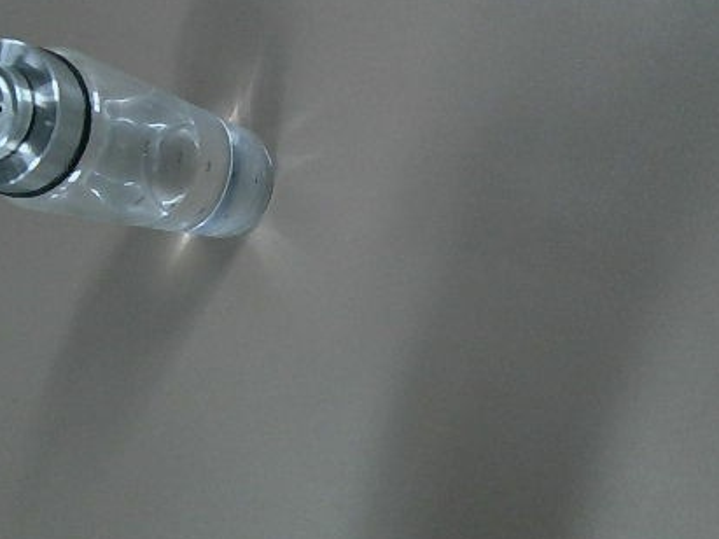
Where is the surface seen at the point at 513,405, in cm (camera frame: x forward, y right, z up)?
(37.8, 7.1, -6.2)

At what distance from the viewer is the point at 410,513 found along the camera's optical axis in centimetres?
39.2

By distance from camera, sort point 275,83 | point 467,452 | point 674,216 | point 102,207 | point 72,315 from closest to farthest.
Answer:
point 102,207, point 674,216, point 467,452, point 275,83, point 72,315

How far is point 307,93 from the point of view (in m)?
0.410

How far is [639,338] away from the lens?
0.363m

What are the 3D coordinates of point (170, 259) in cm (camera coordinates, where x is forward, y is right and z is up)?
(43.1, -10.1, 0.5)

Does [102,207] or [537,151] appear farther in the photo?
[537,151]

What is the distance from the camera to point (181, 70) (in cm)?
43.1

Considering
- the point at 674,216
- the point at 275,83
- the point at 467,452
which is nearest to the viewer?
the point at 674,216

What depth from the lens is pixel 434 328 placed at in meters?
0.390

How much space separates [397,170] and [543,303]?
0.094m

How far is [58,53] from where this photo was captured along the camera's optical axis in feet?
0.912

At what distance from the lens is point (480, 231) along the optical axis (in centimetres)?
38.4

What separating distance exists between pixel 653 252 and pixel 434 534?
16.5cm

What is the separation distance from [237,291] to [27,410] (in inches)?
5.67

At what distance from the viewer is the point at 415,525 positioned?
1.283ft

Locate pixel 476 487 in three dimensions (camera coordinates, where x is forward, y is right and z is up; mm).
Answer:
(383, 54, -101)

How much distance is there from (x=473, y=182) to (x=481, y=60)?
5.9cm

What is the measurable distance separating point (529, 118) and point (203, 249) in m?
0.179

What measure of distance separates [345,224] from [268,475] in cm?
13.2

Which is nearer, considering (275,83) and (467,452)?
(467,452)

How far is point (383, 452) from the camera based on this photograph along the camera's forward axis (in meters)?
0.396

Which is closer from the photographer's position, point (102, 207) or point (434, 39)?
point (102, 207)
